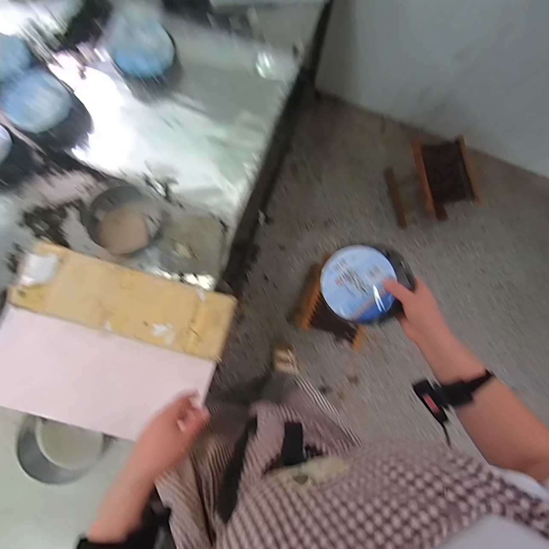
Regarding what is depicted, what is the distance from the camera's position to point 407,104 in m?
1.609

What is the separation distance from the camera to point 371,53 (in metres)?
1.475

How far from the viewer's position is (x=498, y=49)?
43.52 inches

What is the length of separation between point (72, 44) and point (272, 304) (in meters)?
1.166

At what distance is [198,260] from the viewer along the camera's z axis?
2.372 ft

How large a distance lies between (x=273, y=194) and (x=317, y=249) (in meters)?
0.379

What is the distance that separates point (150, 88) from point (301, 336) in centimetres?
112.9

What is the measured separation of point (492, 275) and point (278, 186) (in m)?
1.277

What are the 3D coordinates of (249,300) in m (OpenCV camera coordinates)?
(-0.127, 0.129, 1.414)

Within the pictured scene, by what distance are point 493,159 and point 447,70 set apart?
22.13 inches

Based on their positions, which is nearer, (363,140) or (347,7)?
(347,7)

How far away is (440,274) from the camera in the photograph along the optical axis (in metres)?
1.541

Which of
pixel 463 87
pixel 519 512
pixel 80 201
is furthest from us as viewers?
pixel 463 87

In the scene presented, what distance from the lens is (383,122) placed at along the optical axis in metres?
1.592

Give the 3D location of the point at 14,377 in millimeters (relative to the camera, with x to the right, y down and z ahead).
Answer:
(-545, 216, 593)

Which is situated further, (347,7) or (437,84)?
(437,84)

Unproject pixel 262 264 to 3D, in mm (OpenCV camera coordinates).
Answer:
(-60, -49, 1439)

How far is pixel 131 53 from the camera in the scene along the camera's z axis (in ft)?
2.453

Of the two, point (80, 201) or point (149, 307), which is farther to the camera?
point (80, 201)

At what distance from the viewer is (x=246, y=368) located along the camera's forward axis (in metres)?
1.351

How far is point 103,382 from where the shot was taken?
0.611 meters

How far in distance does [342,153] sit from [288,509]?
1.641m

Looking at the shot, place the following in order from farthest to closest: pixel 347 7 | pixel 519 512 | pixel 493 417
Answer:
pixel 347 7, pixel 493 417, pixel 519 512
